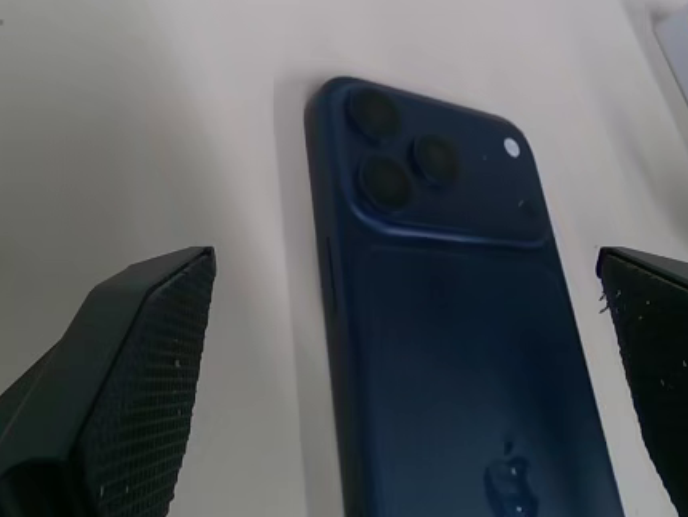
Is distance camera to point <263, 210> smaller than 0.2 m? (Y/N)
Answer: Y
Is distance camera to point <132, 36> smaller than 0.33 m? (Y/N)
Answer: Y
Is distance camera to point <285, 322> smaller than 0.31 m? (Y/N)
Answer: Y
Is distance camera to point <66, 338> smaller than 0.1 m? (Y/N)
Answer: Y
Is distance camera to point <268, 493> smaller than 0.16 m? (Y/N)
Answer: Y
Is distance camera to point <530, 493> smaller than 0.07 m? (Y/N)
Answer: N
